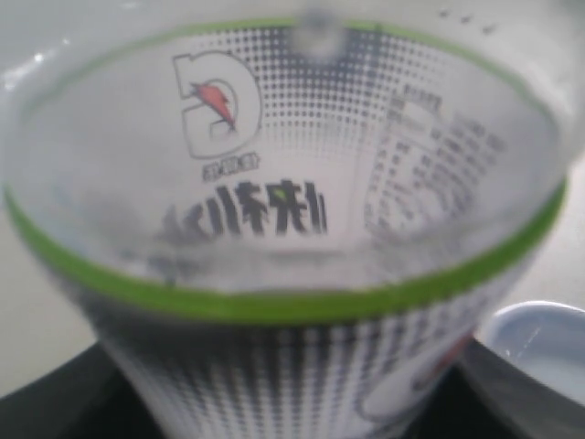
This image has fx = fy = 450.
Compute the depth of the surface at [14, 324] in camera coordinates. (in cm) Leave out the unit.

23.1

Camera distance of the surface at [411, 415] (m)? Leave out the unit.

0.064

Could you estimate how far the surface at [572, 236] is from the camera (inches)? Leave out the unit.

8.3

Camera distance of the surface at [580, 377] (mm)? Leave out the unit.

159

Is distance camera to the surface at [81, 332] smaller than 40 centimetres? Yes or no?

yes

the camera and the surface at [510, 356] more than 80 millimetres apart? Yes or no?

yes

